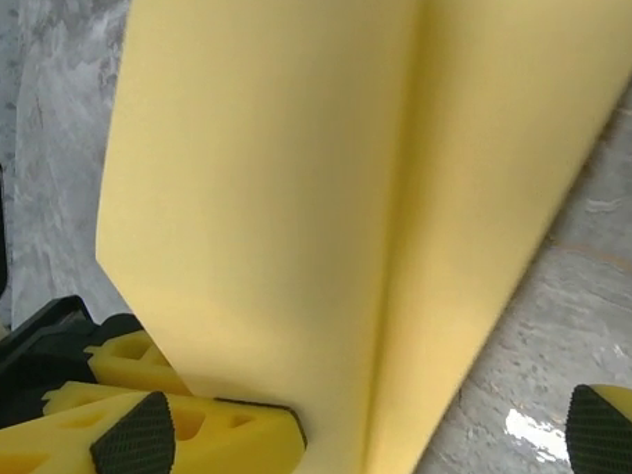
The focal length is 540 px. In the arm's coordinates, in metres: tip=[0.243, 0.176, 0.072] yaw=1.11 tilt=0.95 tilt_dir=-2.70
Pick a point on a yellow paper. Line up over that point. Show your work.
Yellow paper: pixel (348, 147)
Going straight down, the gripper lands at: (550, 362)
Error right in the image ~ -0.024 m
Error up in the image ~ 0.054 m
Image right, in the arm's axes = (cos(yaw), sin(yaw)) = (cos(1.11), sin(1.11)) = (0.445, 0.896)
Image up, in the arm's axes = (-sin(yaw), cos(yaw)) = (-0.896, 0.445)
Move = error right * image right + error up * image up = -0.024 * (0.445, 0.896) + 0.054 * (-0.896, 0.445) = (-0.059, 0.003) m
New position = tip + move = (0.243, 0.176) + (-0.059, 0.003) = (0.184, 0.179) m
Distance to move = sqrt((-0.059)**2 + 0.003**2) = 0.059 m
Lined up to begin with (within 0.02 m)? 0.059 >= 0.02, so no
